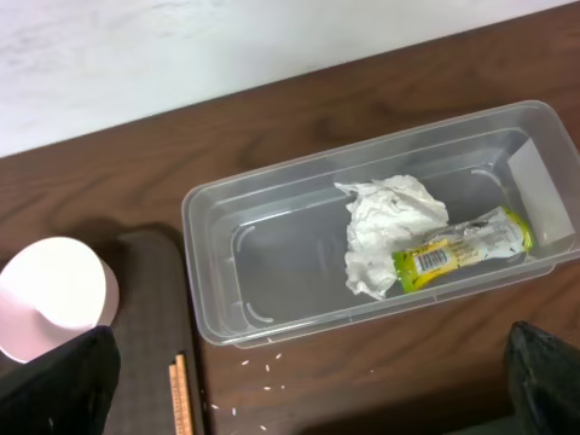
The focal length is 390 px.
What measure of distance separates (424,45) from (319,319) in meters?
0.350

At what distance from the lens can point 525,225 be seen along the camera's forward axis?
1.183 ft

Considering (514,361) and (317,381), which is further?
(317,381)

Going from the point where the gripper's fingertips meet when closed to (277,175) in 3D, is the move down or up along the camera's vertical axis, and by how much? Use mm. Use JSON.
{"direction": "up", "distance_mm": 71}

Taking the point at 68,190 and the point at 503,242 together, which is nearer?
the point at 503,242

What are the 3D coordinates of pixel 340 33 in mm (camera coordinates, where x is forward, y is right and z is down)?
(429, 56, -203)

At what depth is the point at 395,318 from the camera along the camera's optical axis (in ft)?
1.239

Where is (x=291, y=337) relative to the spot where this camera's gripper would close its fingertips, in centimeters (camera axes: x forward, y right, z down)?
(28.9, -0.1, 8.3)

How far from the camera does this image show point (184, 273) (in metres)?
0.418

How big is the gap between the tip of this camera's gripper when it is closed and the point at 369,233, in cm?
29.7

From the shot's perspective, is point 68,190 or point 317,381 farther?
point 68,190

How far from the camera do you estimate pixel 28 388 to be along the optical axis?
6.8 centimetres

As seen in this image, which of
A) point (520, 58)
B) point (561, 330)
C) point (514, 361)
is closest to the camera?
point (514, 361)

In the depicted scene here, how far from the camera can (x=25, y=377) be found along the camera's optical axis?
0.228ft

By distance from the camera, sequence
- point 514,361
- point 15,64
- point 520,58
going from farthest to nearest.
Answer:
point 520,58
point 15,64
point 514,361

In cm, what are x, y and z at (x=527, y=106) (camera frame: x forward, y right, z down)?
(31.4, 19.6, -9.1)

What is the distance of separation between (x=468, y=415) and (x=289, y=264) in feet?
0.703

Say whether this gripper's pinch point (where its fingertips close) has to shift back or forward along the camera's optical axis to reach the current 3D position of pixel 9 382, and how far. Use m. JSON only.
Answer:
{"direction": "back", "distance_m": 0.027}

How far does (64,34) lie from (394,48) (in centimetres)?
35.1

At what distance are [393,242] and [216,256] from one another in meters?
0.178

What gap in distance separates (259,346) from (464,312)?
0.662ft

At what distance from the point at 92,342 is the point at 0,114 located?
0.460m

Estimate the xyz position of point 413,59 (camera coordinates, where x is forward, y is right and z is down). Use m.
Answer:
(0.461, 0.149, -0.188)

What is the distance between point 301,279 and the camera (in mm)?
398

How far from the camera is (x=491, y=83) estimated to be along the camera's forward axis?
437mm

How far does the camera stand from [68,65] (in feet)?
1.287

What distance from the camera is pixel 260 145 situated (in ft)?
1.494
